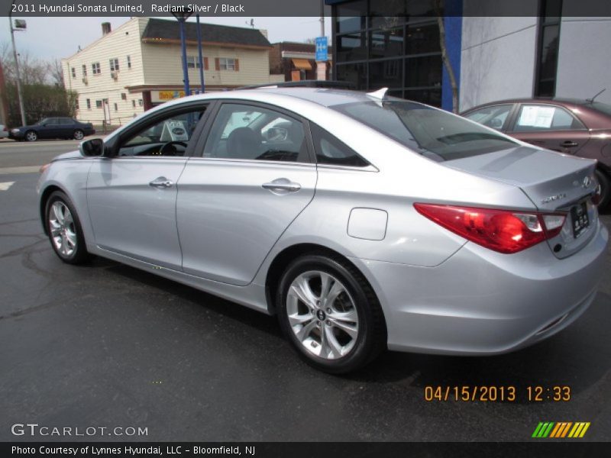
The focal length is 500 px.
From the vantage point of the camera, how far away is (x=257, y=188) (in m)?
2.99

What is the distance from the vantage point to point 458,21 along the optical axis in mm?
15070

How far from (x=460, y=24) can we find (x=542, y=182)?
1442 cm

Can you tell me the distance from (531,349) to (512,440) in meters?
0.92

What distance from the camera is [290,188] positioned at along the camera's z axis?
283cm

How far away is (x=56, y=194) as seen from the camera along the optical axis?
473 cm

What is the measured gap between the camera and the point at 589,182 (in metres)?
2.79

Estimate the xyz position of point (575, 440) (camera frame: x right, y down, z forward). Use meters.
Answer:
(1.25, 0.98, 2.30)

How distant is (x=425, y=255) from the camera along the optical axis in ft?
7.67

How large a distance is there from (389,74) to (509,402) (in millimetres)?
15968

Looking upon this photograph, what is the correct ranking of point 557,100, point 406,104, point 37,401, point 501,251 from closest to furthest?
1. point 501,251
2. point 37,401
3. point 406,104
4. point 557,100

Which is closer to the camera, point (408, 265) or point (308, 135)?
point (408, 265)

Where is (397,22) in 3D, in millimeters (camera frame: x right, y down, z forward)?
(3030, -6801, 16375)

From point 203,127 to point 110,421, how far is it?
1968 mm

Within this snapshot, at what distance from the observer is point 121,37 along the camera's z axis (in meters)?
43.7

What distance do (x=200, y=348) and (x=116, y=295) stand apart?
4.21 feet

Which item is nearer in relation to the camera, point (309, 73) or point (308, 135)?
point (308, 135)

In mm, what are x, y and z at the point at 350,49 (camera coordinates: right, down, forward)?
(1669, -6605, 18266)

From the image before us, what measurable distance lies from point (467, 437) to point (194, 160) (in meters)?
2.39

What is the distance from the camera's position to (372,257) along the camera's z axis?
246 centimetres

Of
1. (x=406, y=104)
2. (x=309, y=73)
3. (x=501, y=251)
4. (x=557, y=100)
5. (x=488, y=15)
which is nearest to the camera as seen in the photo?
(x=501, y=251)

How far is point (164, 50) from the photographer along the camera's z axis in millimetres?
43000
